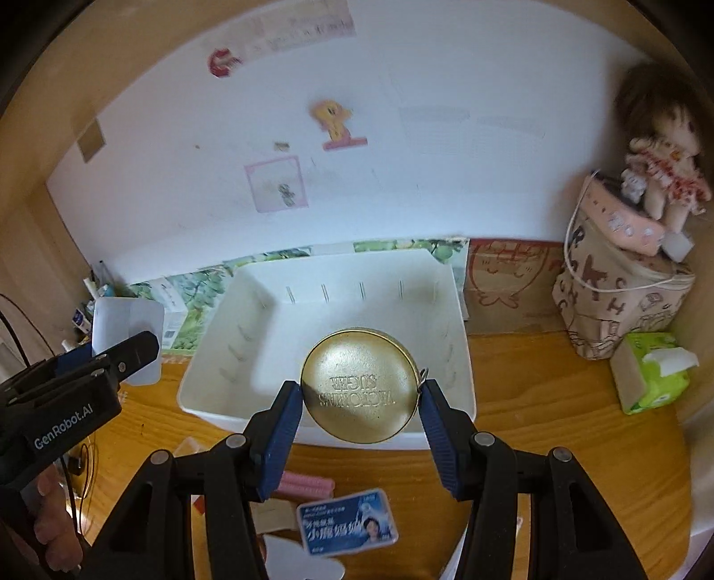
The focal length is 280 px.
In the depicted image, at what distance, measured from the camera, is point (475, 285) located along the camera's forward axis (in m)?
0.400

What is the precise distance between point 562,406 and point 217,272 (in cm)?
54.1

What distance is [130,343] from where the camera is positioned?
0.365 ft

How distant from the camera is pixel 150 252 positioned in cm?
38.4

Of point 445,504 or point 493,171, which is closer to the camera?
point 445,504

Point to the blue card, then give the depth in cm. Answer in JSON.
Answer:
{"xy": [347, 523], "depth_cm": 20.0}

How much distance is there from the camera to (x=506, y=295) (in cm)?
39.1

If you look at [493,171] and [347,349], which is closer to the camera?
[347,349]

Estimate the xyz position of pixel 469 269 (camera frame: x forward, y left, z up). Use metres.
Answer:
(0.379, -0.158, 0.067)

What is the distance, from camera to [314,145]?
10.45 inches

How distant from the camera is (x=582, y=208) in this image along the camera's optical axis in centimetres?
24.6

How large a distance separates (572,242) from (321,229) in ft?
1.137

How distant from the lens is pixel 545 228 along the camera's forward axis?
309mm

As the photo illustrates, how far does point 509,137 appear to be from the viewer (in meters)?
0.231

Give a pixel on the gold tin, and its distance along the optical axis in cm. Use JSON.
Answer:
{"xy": [360, 386], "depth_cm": 11.0}

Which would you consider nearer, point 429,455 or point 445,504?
point 445,504

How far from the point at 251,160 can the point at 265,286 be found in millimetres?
207

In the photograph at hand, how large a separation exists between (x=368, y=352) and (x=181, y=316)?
0.535 metres

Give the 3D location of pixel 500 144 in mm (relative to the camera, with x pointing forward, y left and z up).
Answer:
(240, -159, 194)
